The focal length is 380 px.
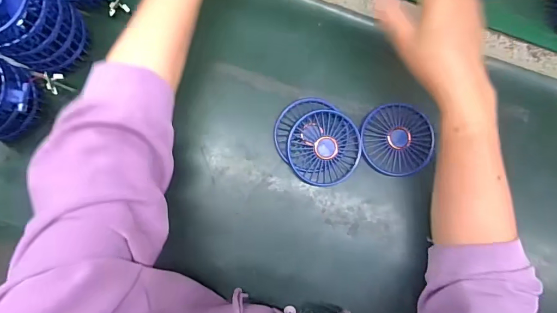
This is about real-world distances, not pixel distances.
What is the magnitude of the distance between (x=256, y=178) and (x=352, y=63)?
18.3 cm

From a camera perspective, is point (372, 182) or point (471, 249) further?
point (372, 182)

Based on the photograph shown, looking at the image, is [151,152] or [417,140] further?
[417,140]

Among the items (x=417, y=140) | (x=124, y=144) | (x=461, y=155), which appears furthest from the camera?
(x=417, y=140)

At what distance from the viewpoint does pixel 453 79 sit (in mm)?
334

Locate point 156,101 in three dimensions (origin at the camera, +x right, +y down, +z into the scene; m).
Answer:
(-0.111, -0.050, 0.344)

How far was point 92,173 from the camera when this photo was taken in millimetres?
287

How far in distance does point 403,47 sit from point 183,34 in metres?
0.218

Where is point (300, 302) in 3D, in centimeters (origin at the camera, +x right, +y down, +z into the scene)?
(2.5, 17.3, 44.4)

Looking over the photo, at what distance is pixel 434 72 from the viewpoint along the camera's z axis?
34.2 cm

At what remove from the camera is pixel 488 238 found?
36.4cm

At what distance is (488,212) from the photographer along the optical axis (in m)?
0.360

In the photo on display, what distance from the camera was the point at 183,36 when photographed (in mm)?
387

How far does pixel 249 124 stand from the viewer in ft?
1.489

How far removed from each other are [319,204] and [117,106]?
0.247m

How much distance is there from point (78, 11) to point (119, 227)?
0.917 ft

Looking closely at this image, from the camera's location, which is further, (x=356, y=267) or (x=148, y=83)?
(x=356, y=267)

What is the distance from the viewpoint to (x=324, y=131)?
1.448 feet

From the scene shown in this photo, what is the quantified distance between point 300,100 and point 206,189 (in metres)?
0.155

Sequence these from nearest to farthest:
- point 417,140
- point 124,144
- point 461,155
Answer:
point 124,144 < point 461,155 < point 417,140

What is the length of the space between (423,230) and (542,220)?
0.718ft

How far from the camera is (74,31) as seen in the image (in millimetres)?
410

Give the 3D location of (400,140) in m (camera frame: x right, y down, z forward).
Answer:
(0.144, -0.019, 0.446)
